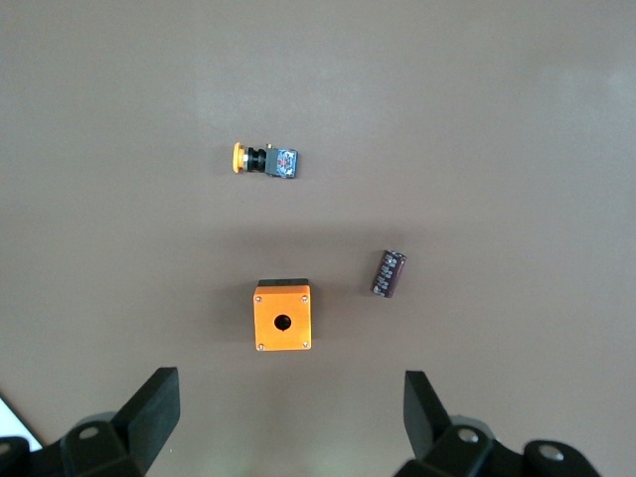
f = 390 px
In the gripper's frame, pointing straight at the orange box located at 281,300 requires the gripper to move down.
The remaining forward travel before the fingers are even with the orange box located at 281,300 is 0.32 meters.
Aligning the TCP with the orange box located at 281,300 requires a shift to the left.
